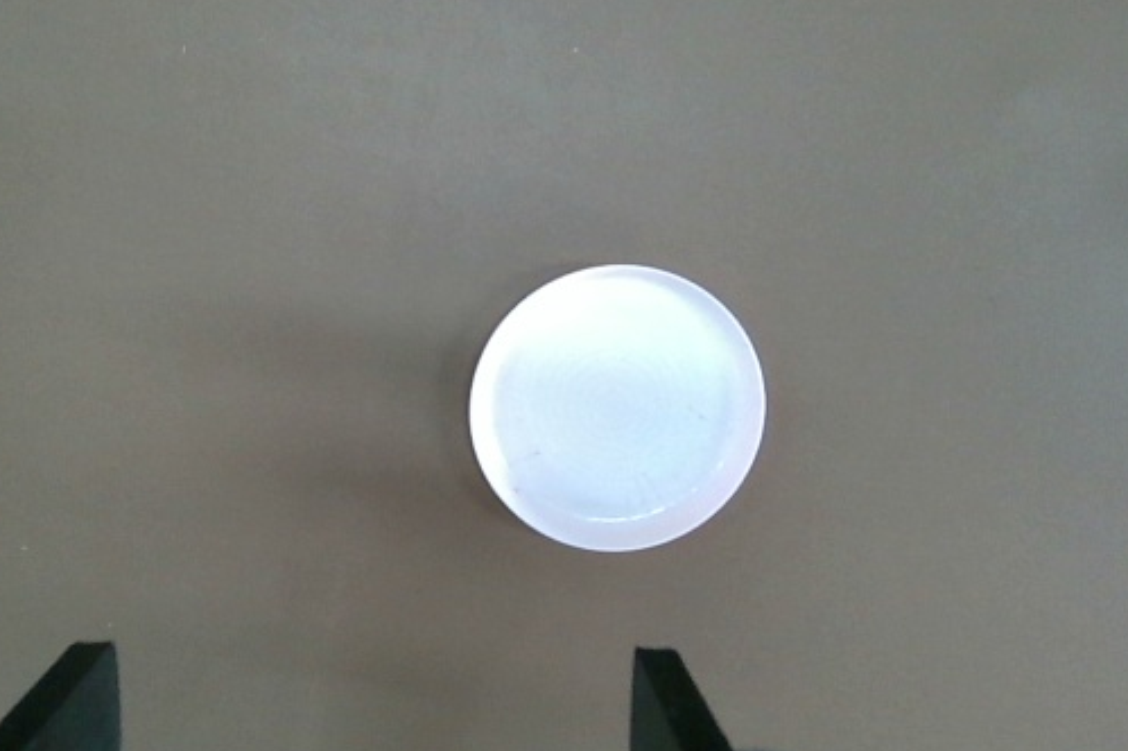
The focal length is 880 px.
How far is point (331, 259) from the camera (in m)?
0.556
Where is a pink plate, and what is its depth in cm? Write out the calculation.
Location: (618, 408)
Opposite edges: (469, 408), (765, 408)
Size in the image = 765 − 469 = 296 px
Real size ≈ 18.8 cm
Depth = focal length × real size / size in the image = 880 × 18.8 / 296 = 55.9 cm
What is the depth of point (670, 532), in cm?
56.6
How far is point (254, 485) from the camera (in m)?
0.584
